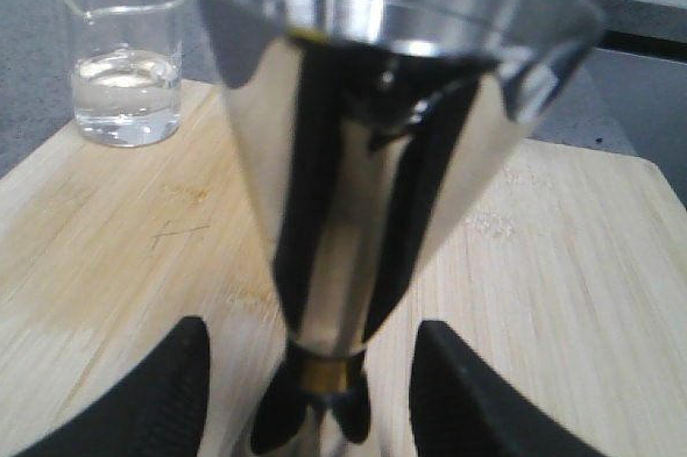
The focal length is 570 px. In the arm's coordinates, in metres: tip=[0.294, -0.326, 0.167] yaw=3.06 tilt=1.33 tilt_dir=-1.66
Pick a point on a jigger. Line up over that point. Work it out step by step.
Jigger: pixel (388, 68)
Where the gripper would land: (313, 358)
Error right in the image ≈ 0.001 m
Error up in the image ≈ -0.030 m (measured in the arm's xy plane; from this camera angle, the point appears above the landing spot)
Image right, in the arm's axes = (cos(yaw), sin(yaw)) = (cos(3.06), sin(3.06)) = (-0.997, 0.082)
Image up, in the arm's axes = (-sin(yaw), cos(yaw)) = (-0.082, -0.997)
Move = error right × image right + error up × image up = 0.001 × (-0.997, 0.082) + (-0.030) × (-0.082, -0.997) = (0.001, 0.030) m
New position = tip + move = (0.294, -0.326) + (0.001, 0.030) = (0.295, -0.296) m
Distance to move = √(0.001² + 0.030²) = 0.030 m
Lined up to begin with (within 0.02 m)? 0.030 ≥ 0.02, so no
